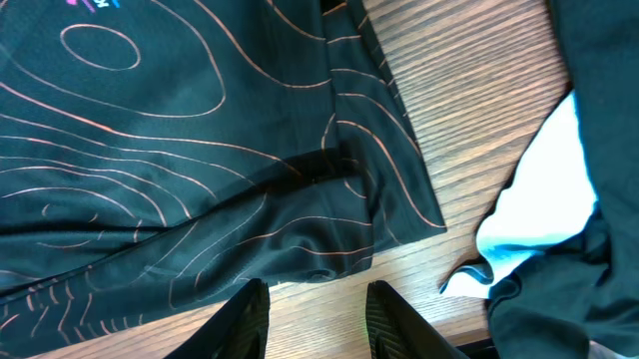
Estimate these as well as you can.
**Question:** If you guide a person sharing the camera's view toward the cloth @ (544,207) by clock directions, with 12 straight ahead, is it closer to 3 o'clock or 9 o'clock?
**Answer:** 3 o'clock

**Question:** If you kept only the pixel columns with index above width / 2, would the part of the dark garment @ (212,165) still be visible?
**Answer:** no

